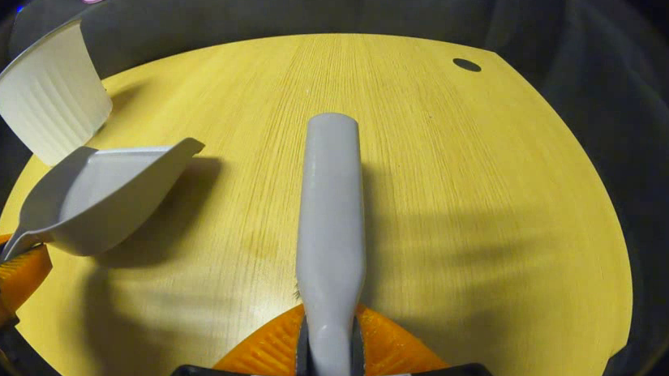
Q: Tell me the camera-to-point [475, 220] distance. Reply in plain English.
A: Seen from the camera, point [475, 220] lies at a depth of 21.2 centimeters.
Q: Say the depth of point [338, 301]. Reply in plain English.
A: From the viewpoint of this photo, point [338, 301] is 9.9 centimeters away.
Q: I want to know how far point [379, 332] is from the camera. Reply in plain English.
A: Point [379, 332] has a depth from the camera of 10.2 centimeters.
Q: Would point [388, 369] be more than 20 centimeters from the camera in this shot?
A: no
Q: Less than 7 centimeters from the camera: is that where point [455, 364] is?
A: no
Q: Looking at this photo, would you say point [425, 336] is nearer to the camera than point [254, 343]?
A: no
